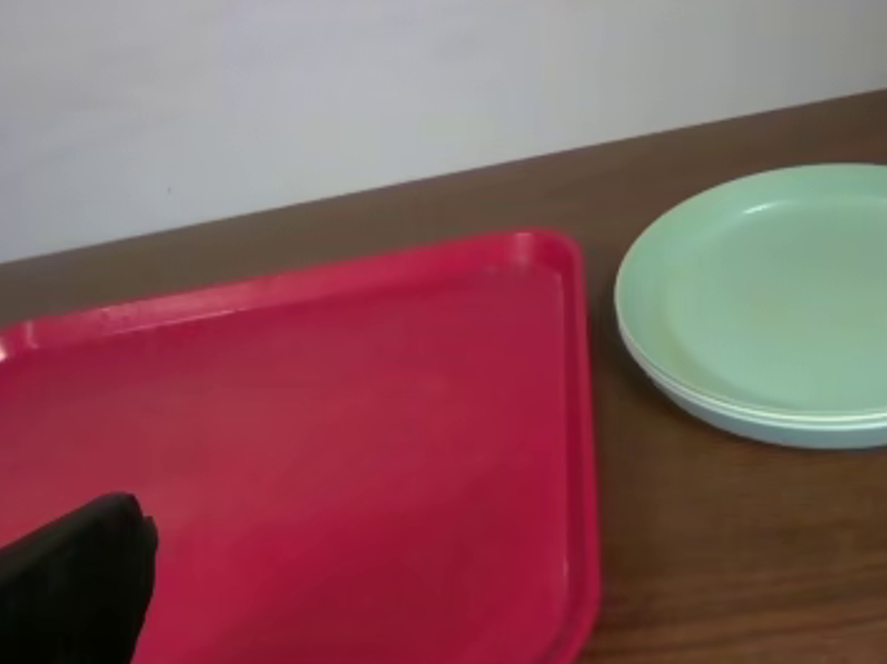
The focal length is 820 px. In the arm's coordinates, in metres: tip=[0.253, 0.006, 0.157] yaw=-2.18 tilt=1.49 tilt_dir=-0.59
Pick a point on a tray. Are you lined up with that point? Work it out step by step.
Tray: pixel (331, 409)
Spot straight below the gripper: below the picture
Offset right in the picture ≈ -0.144 m
Offset up in the picture ≈ 0.246 m
Picture right, in the arm's axes = (cos(yaw), sin(yaw)) = (cos(-2.18), sin(-2.18)) = (-0.572, -0.820)
Picture up, in the arm's axes = (-sin(yaw), cos(yaw)) = (0.820, -0.572)
Move = offset right × picture right + offset up × picture up = -0.144 × (-0.572, -0.820) + 0.246 × (0.820, -0.572) = (0.284, -0.023) m
Goal = tip + move = (0.253, 0.006) + (0.284, -0.023) = (0.537, -0.017) m
Distance to move = √(0.284² + (-0.023)²) = 0.285 m
Lined up (within 0.02 m)? 0.285 ≥ 0.02, so no
